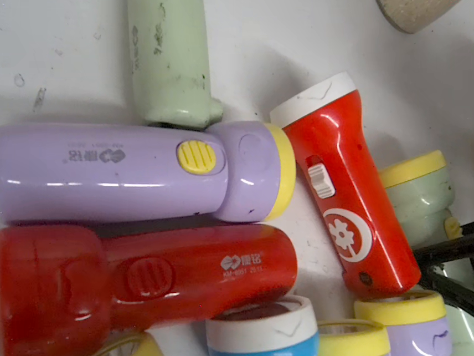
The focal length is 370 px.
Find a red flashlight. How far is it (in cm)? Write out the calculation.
Location: (319, 118)
Opposite edges: (307, 89), (400, 293)
Size in pixels = √((400 − 307)² + (293 − 89)²) = 224 px
Actual size ≈ 11.5 cm
Depth = focal length × actual size / size in pixels = 370 × 11.5 / 224 = 19.0 cm
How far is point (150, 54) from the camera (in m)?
0.161
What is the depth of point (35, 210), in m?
0.127
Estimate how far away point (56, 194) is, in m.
0.127
